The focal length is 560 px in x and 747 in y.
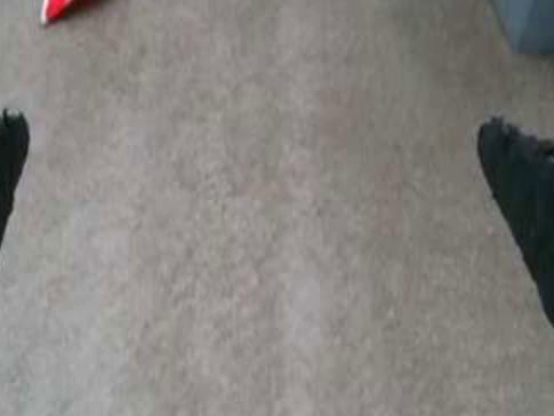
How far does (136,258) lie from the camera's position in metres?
0.43

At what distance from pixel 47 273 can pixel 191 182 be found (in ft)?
0.42

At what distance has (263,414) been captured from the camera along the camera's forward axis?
0.38 metres

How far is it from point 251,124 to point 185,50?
0.358 ft

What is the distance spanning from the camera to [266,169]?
1.593 ft

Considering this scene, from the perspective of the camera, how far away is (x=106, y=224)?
450 millimetres

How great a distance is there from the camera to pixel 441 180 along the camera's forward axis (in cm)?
48.3

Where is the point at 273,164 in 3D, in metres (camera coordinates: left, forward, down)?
(0.004, 0.489, -0.029)

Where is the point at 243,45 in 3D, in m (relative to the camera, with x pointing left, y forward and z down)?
(0.034, 0.573, -0.126)

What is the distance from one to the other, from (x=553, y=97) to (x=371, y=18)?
179mm

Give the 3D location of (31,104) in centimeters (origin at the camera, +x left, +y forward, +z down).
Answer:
(24.1, 52.4, -7.5)

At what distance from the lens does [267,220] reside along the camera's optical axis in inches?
18.02

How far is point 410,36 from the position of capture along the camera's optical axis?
1.914 feet

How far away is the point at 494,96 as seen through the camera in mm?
537

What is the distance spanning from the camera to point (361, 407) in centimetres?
38.2

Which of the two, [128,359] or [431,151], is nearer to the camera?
[128,359]

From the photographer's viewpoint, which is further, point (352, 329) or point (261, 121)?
point (261, 121)

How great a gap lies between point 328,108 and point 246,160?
0.09 m

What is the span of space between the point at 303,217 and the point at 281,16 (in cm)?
21.3

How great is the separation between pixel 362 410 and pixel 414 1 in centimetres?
36.6

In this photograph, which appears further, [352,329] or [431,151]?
[431,151]
